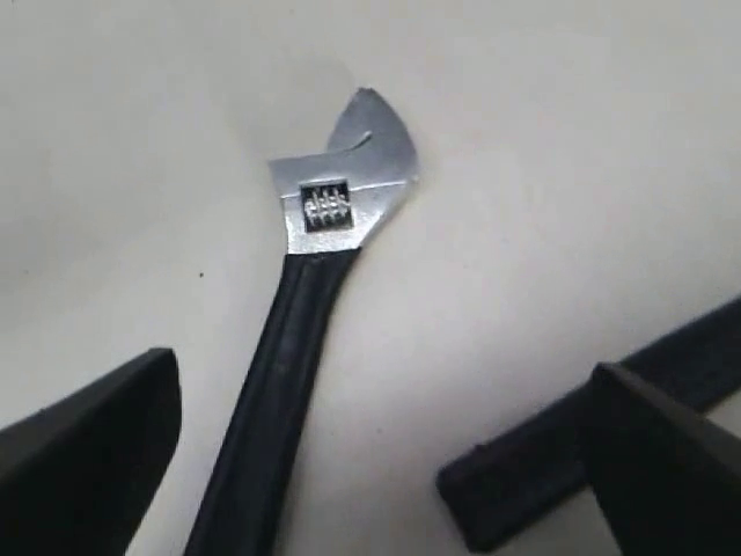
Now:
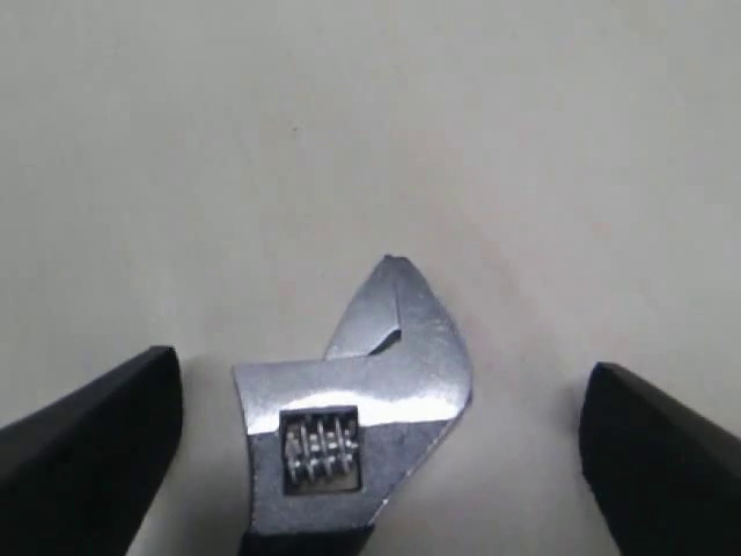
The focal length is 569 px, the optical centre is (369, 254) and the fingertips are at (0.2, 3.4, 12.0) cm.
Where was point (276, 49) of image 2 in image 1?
out of view
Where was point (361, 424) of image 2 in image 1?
[350, 189]
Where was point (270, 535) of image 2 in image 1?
[299, 254]
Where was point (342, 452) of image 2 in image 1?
[340, 207]
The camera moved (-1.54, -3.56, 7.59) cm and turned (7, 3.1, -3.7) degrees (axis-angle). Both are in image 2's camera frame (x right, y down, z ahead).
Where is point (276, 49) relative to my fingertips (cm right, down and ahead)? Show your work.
Same point in image 1: out of view, so can't triangulate
Depth ~ 16.1 cm
Right of the camera = (x - centre x) * depth / focal length = (276 - 369) * 16.1 / 569 = -2.6 cm
Down from the camera = (y - centre y) * depth / focal length = (49 - 254) * 16.1 / 569 = -5.8 cm
From the fingertips = (right, down, depth) - fingertips = (-2.6, -5.8, 16.1) - (0.2, 3.4, 12.0) = (-2.8, -9.2, 4.1) cm
Between the fingers? no
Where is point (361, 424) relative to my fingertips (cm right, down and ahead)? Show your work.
Same point in image 1: (350, 189)
Lens distortion: small
Corrected for the turn = (350, 189) rotated by (-7, -3.1, 3.7) degrees = (321, 257)
Parallax in y = 257 - 424 = -167 px
Pixels from centre = 257 - 254 = 3 px
Depth = (focal length * move down - pixels from centre * move ahead) / parallax = (569 * (-3.56) - 3 * 7.59) / (-167) = (-2025.64 - 22.77) / (-167) = -2048.41 / (-167) = 12.3 cm
Right of the camera = (x - centre x) * depth / focal length = (361 - 369) * 12.3 / 569 = -0.2 cm
Down from the camera = (y - centre y) * depth / focal length = (424 - 254) * 12.3 / 569 = 3.7 cm
From the fingertips = (right, down, depth) - fingertips = (-0.2, 3.7, 12.3) - (0.2, 3.4, 12.0) = (-0.4, 0.3, 0.3) cm
Between the fingers? yes
